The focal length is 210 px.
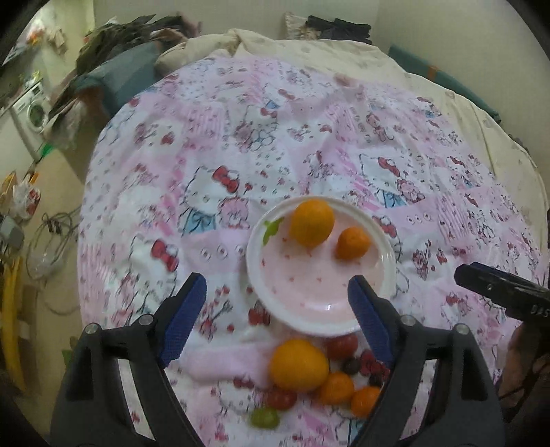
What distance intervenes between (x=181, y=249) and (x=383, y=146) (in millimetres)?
448

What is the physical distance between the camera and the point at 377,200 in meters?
0.34

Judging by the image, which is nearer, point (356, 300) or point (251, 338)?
point (356, 300)

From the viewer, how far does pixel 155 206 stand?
0.27 m

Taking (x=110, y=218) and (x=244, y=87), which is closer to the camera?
(x=110, y=218)

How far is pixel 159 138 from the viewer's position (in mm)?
345

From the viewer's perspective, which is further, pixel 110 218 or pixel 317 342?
pixel 110 218

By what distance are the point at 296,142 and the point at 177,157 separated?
0.23m

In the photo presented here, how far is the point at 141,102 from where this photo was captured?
12.49 inches

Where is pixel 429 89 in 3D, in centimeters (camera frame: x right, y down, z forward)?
(73.5, -62.7, 66.5)

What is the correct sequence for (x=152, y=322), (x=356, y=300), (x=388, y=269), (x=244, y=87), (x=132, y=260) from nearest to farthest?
1. (x=152, y=322)
2. (x=356, y=300)
3. (x=132, y=260)
4. (x=388, y=269)
5. (x=244, y=87)

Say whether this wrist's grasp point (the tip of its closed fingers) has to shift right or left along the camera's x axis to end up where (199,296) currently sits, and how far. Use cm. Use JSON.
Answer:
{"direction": "left", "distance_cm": 4.0}

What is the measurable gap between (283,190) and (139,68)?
50.7 centimetres

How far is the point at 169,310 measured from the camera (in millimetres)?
76

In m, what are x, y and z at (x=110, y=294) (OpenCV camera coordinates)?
(-0.218, 0.097, 0.202)

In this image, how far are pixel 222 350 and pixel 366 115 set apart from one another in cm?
54.5

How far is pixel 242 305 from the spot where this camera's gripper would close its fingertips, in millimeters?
125

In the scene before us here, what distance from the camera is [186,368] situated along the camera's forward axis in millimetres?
175

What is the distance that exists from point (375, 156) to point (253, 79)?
37.4 cm

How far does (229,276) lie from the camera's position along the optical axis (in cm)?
24.4

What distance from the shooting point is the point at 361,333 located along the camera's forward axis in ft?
0.73

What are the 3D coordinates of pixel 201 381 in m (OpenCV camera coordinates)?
(-0.082, 0.176, 0.173)

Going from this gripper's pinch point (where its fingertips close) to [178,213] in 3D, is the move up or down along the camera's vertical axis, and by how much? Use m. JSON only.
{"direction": "up", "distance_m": 0.045}

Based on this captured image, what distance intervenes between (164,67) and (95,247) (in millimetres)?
624

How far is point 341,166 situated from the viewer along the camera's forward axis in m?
0.38

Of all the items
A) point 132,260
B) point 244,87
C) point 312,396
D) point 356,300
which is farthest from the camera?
point 244,87

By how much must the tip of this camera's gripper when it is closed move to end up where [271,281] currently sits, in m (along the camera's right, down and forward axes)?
(-0.006, 0.039, 0.121)
